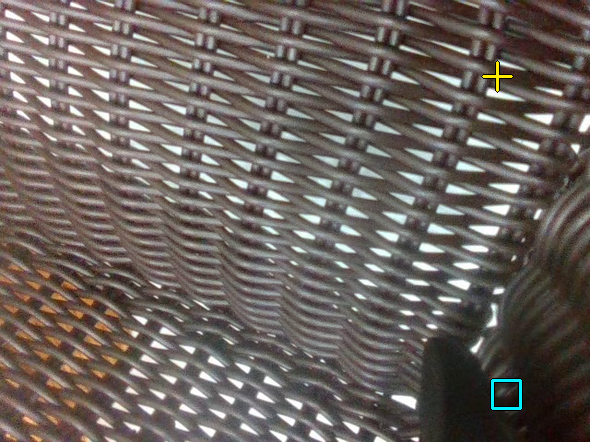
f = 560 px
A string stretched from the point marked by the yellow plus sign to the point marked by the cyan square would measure 3 in.
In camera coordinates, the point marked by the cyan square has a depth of 5 in.
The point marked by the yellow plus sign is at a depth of 5 in.
